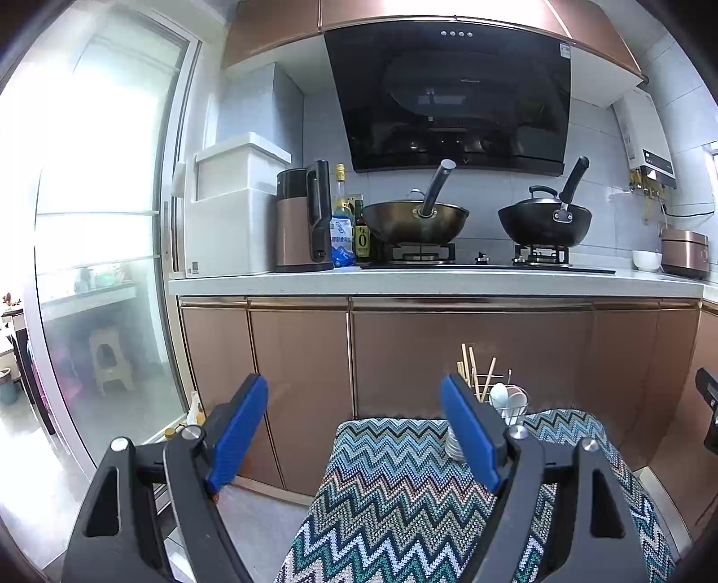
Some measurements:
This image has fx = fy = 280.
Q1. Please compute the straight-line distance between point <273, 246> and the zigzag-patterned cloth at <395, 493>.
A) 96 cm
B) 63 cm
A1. B) 63 cm

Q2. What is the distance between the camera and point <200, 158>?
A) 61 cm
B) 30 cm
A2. A) 61 cm

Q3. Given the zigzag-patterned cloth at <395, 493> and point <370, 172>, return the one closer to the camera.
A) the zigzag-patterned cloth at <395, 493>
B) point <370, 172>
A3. A) the zigzag-patterned cloth at <395, 493>

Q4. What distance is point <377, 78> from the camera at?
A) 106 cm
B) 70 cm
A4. B) 70 cm

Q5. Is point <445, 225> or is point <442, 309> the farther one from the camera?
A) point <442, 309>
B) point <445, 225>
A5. B) point <445, 225>

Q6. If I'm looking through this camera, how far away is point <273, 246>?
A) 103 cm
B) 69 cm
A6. B) 69 cm

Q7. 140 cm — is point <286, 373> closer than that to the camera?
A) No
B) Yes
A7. B) Yes

